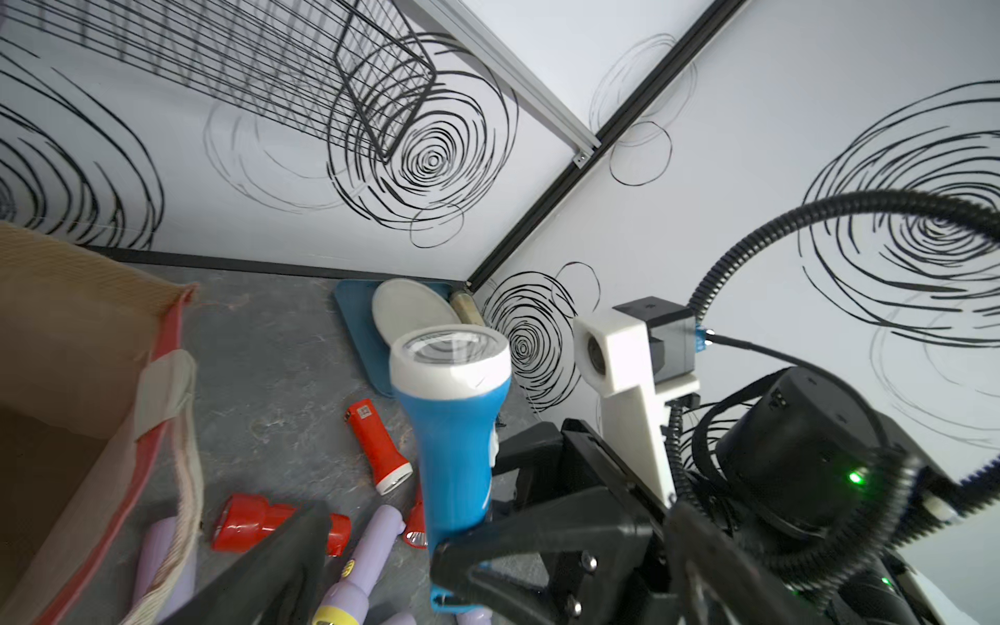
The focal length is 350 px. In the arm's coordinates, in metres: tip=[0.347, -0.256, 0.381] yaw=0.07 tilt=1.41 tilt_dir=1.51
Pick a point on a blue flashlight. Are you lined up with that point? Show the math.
Blue flashlight: at (449, 363)
Where the gripper would land if it went straight down: below the image
Gap right in the image ≈ -0.019 m
Gap up in the image ≈ 0.042 m
Image right, in the arm's axes = (cos(yaw), sin(yaw)) = (cos(0.07), sin(0.07)) = (0.998, 0.070)
Image up, in the arm's axes = (-sin(yaw), cos(yaw)) = (-0.070, 0.998)
Move = gap right · image right + gap up · image up = -0.019 · (0.998, 0.070) + 0.042 · (-0.070, 0.998) = (-0.022, 0.041) m
Target = tip + move = (0.347, -0.256) + (-0.022, 0.041) = (0.325, -0.215) m
Length of the move = √((-0.022)² + 0.041²) = 0.047 m
Lined up (within 0.02 m)? 0.047 ≥ 0.02, so no
